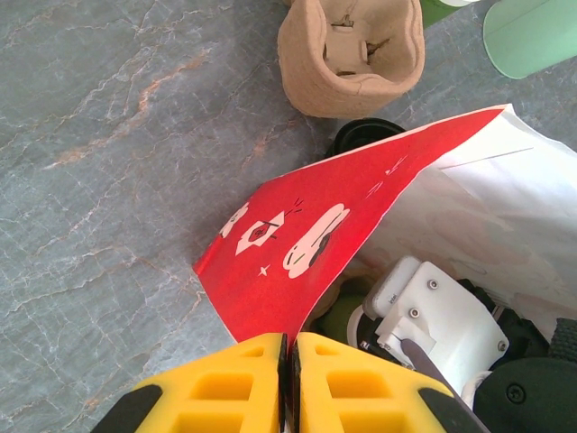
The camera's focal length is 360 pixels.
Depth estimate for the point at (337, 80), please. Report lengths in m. about 0.265 m
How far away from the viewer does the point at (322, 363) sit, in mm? about 72 mm
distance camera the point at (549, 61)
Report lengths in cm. about 43.4 cm
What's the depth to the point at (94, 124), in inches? about 12.0 in
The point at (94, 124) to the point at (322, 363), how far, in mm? about 310 mm
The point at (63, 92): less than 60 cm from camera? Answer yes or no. yes
